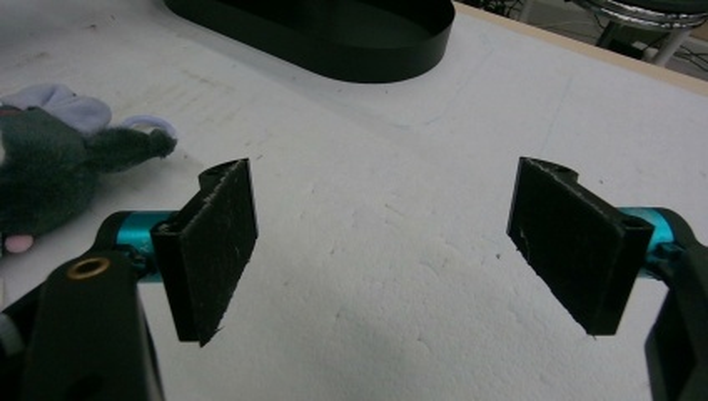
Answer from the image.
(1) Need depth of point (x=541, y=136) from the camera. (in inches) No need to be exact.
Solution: Around 10 in.
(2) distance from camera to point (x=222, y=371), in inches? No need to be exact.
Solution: It's 6 in away.
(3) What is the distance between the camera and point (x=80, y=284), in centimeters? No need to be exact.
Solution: About 6 cm from the camera.
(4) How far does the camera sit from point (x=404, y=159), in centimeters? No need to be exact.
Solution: Somewhere near 23 cm.
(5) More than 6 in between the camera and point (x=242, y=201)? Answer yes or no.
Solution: No
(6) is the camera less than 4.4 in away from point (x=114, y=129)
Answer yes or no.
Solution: No
